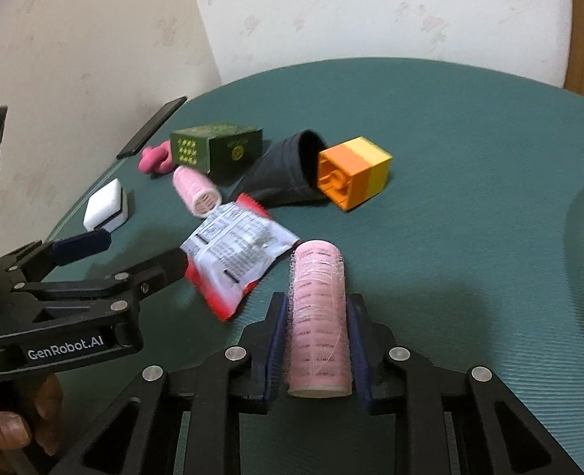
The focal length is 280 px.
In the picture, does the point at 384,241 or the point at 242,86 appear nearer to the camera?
the point at 384,241

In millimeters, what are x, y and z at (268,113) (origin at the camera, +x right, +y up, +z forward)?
(-28, 140, 293)

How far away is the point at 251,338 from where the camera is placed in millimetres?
90

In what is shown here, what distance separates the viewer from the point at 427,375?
0.212 ft

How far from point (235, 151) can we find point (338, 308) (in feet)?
0.555

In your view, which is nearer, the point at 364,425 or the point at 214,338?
the point at 364,425

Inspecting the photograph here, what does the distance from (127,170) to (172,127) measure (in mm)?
97

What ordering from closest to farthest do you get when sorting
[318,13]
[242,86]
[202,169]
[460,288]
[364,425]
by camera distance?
[364,425], [460,288], [202,169], [242,86], [318,13]

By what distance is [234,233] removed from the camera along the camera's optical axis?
0.513ft

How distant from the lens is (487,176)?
0.552 feet

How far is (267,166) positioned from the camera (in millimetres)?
188

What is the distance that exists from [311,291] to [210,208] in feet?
0.426

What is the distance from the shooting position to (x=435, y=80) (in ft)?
0.742

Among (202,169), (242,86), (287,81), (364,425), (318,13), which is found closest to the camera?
(364,425)

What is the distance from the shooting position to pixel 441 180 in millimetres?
182

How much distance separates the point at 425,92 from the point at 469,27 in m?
0.341

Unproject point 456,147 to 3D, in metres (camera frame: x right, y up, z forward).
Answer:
(0.133, 0.073, 0.189)

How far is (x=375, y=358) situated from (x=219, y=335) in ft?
0.337

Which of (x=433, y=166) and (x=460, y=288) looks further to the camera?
(x=433, y=166)

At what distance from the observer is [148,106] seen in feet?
1.502

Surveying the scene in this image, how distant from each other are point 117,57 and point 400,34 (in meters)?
0.543

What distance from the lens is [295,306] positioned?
4.51 inches

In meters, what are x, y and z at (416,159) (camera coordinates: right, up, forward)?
(0.098, 0.061, 0.198)
